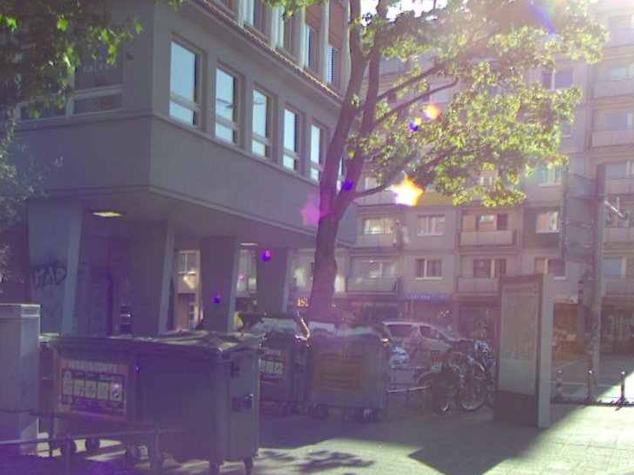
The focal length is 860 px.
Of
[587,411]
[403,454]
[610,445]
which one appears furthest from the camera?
[587,411]

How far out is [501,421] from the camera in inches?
543

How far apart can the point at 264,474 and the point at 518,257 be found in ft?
167

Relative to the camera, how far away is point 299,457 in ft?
31.1

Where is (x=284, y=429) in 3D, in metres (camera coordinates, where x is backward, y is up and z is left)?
(-11.85, -2.55, 0.45)

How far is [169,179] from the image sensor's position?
18.1m

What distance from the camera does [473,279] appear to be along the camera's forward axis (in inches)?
2289

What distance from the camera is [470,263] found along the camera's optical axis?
5866cm

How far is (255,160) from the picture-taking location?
22.2 m

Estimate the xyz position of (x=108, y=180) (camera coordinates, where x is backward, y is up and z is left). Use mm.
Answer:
(-17823, 1189, 4365)

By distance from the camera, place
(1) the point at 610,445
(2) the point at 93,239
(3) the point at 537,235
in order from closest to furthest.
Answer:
1. (1) the point at 610,445
2. (2) the point at 93,239
3. (3) the point at 537,235

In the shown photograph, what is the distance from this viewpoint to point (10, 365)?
8719 mm

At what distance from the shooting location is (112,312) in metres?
27.5

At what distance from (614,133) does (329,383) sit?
4560 cm

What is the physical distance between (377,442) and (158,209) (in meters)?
11.5

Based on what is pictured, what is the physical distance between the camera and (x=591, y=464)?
10295 millimetres

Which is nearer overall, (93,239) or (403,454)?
(403,454)

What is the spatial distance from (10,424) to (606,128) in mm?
51407

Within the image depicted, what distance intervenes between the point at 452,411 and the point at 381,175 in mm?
4395

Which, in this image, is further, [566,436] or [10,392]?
[566,436]

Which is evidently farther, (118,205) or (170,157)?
(118,205)

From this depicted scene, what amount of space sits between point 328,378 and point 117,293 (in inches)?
609

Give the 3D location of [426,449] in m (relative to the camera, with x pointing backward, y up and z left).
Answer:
(-10.60, -2.47, -1.30)
